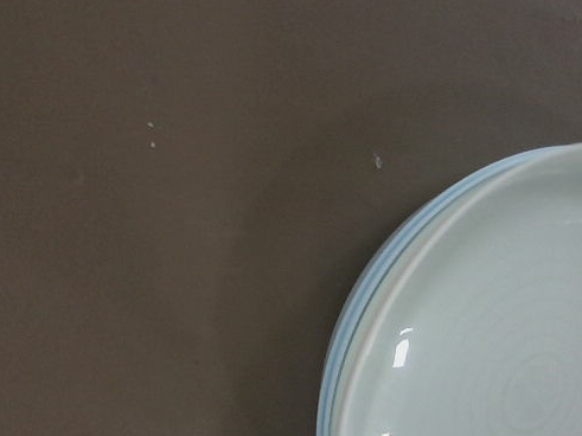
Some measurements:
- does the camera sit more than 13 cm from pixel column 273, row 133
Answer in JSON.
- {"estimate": true}
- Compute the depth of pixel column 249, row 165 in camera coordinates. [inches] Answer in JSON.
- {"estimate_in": 7.0}
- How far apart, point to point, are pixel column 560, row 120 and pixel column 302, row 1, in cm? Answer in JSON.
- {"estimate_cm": 10.9}
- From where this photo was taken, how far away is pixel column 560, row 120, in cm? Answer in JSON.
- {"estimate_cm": 21.1}
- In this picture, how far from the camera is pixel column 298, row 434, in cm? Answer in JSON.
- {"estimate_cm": 19.3}
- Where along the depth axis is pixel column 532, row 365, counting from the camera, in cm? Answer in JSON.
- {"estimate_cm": 20.8}
